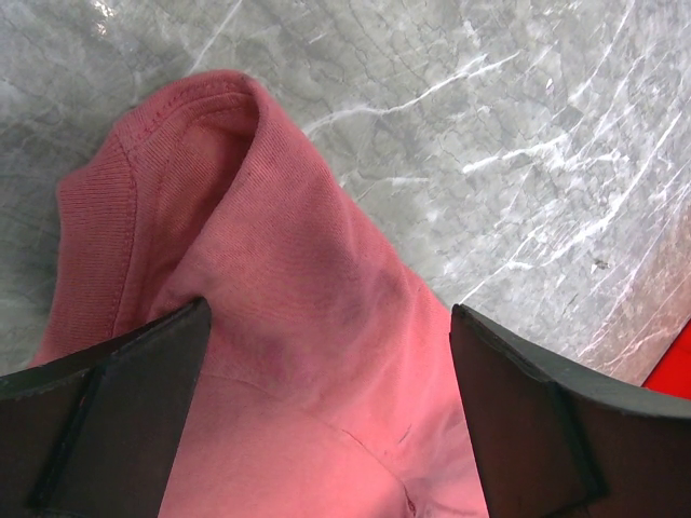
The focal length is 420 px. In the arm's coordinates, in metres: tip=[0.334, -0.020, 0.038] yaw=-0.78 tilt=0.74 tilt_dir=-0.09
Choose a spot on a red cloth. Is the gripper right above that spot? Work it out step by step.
Red cloth: at (327, 412)
Going straight down, the gripper lands at: (304, 293)
Offset right in the image ≈ 0.014 m
Offset up in the image ≈ -0.074 m
Image right, in the arm's axes = (cos(yaw), sin(yaw)) = (cos(-0.78), sin(-0.78)) = (0.711, -0.703)
Image up, in the arm's axes = (-sin(yaw), cos(yaw)) = (0.703, 0.711)
Move = offset right * image right + offset up * image up = 0.014 * (0.711, -0.703) + (-0.074) * (0.703, 0.711) = (-0.042, -0.062) m
New position = tip + move = (0.334, -0.020) + (-0.042, -0.062) = (0.292, -0.082) m
Length of the move = sqrt((-0.042)^2 + (-0.062)^2) = 0.075 m
Lined up (within 0.02 m)? 0.075 >= 0.02, so no
